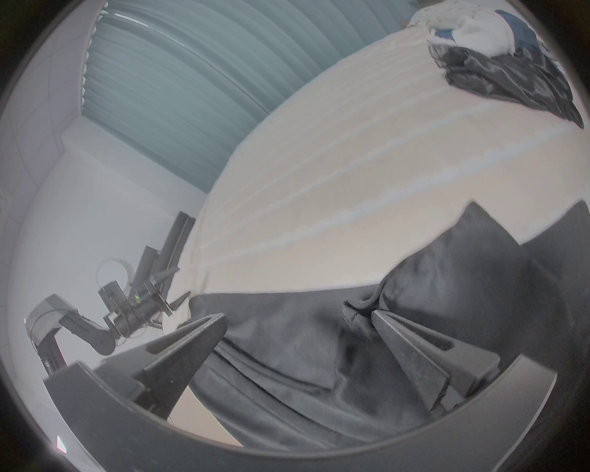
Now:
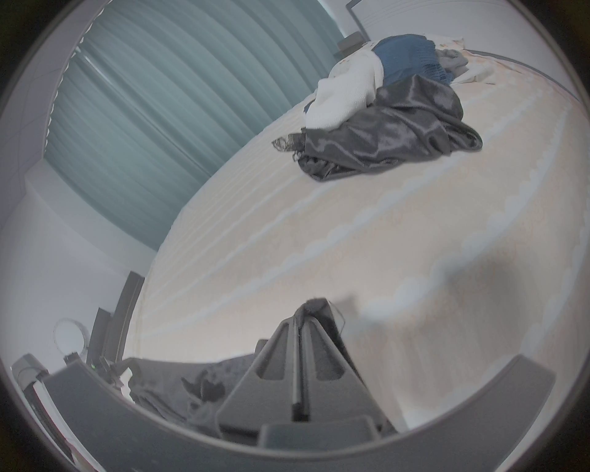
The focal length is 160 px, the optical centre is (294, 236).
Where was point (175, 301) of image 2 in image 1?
[265, 218]
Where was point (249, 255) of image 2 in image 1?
[422, 146]
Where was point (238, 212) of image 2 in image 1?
[364, 116]
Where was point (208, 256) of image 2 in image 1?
[326, 160]
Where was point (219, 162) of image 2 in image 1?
[281, 101]
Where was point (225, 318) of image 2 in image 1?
[409, 214]
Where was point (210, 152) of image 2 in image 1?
[272, 90]
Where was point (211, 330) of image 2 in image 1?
[378, 234]
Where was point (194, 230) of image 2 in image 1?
[275, 151]
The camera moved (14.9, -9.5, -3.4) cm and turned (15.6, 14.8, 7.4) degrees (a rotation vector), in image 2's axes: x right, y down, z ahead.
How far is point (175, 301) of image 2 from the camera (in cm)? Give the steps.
Match in image 1: (265, 218)
Lens distortion: too large to triangulate
Estimated depth ≈ 30.0 cm
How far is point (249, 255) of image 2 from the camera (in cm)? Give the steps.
Match in image 1: (422, 146)
Lens distortion: too large to triangulate
Estimated depth ≈ 21.5 cm
